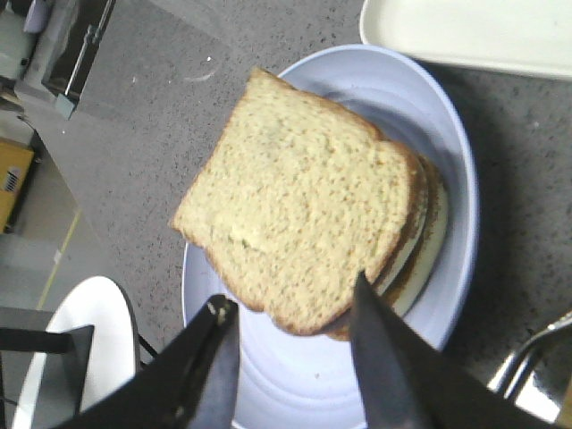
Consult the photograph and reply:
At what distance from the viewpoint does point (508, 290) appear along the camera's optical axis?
0.602ft

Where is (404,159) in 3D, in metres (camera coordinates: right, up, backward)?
(0.050, 0.018, -0.180)

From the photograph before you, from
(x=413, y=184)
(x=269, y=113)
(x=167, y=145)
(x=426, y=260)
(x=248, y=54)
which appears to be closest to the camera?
(x=413, y=184)

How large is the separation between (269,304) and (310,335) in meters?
0.03

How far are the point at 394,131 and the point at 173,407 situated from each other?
206 mm

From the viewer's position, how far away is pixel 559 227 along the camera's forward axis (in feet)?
0.58

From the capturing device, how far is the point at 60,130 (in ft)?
2.93

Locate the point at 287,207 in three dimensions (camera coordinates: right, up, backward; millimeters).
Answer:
(2, -2, -215)

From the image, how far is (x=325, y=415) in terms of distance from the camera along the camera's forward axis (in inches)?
8.82

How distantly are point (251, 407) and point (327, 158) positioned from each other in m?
0.15

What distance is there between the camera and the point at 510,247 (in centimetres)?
18.7

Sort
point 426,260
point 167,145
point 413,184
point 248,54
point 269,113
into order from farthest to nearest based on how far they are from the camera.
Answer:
point 167,145, point 248,54, point 269,113, point 426,260, point 413,184

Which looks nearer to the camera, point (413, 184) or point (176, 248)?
point (413, 184)

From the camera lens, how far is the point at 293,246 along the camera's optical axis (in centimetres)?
20.6

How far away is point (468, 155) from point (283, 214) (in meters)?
0.09

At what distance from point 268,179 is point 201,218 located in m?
0.05

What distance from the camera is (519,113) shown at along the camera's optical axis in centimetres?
19.9

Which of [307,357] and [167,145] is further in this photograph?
[167,145]

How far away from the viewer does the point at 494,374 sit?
0.586ft

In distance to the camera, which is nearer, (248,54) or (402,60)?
(402,60)

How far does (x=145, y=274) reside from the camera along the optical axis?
17.09 inches

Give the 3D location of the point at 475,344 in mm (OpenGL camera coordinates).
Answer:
(81, -60, -188)

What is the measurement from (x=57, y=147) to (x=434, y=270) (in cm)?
85.4
